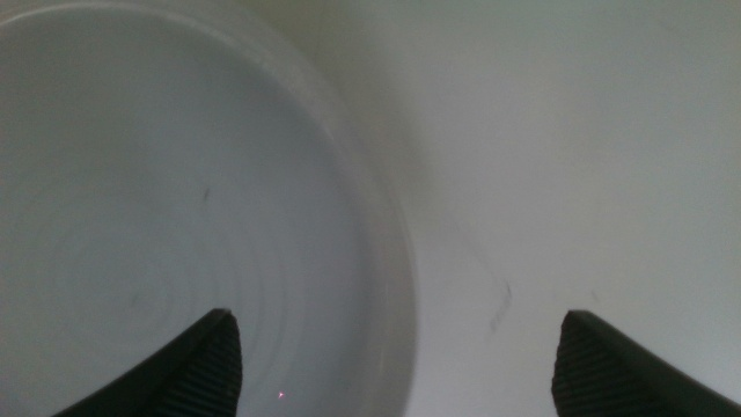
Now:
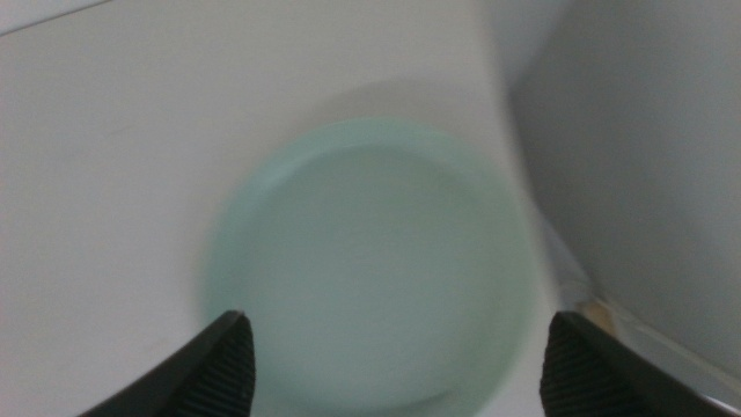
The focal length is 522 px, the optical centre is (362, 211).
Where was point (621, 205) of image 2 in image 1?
out of view
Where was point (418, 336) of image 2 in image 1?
out of view
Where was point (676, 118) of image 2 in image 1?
out of view
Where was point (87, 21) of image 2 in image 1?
out of view
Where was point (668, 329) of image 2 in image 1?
out of view
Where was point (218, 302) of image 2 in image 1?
out of view
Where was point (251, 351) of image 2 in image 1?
on the gripper
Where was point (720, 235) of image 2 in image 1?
out of view
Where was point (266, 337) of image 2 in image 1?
out of view
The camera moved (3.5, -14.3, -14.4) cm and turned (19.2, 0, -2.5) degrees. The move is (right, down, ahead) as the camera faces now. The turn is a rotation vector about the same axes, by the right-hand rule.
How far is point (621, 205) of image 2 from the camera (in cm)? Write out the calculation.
Match in image 1: out of view, so can't triangulate
Estimated depth ≈ 51.8 cm
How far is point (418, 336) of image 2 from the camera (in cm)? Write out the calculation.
Match in image 1: out of view, so can't triangulate
Estimated depth ≈ 30.1 cm
